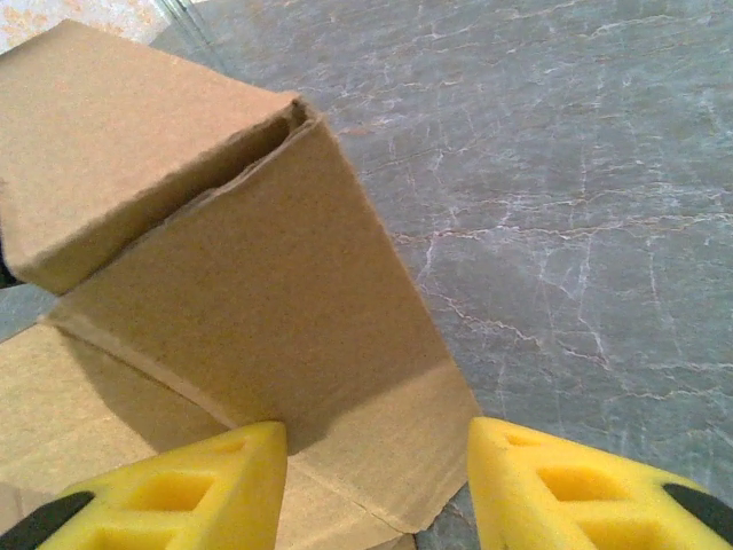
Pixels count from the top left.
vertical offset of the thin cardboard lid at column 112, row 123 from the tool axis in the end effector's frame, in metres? 0.061 metres up
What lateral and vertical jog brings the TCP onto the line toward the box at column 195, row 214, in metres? 0.027 metres to the left; 0.051 metres up
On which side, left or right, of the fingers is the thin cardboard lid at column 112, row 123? Left
